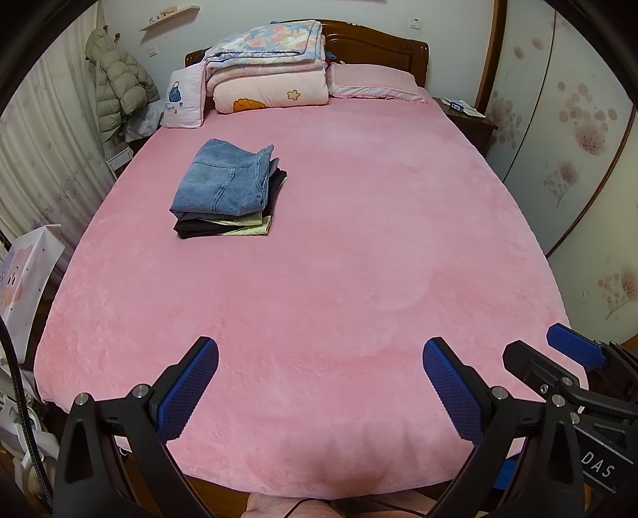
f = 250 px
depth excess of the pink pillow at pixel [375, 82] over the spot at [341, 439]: 785 millimeters
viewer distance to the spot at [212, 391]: 375 millimeters
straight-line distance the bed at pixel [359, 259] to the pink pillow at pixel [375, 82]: 1250 millimeters
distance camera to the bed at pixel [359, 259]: 530 millimeters
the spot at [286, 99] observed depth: 1014 millimeters
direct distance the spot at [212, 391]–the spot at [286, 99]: 1251 millimeters
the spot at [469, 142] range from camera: 905 millimeters
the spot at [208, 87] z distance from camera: 927 millimeters
